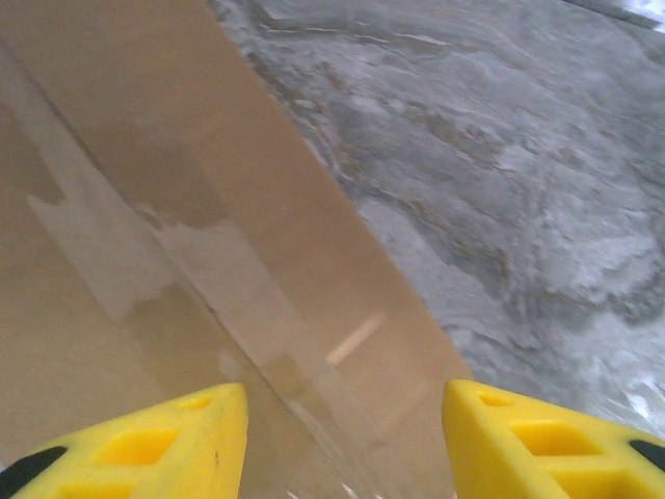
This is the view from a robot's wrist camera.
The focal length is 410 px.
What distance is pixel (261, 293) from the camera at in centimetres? 14.1 centimeters
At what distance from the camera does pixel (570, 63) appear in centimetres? 50.6 centimeters
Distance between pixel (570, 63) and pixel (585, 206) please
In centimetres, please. 18.9 centimeters
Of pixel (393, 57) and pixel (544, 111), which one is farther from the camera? Pixel (544, 111)
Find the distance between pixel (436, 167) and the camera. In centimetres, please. 39.4 centimeters
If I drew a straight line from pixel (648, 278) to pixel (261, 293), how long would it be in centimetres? 51.9 centimeters
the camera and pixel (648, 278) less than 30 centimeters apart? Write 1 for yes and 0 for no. 0
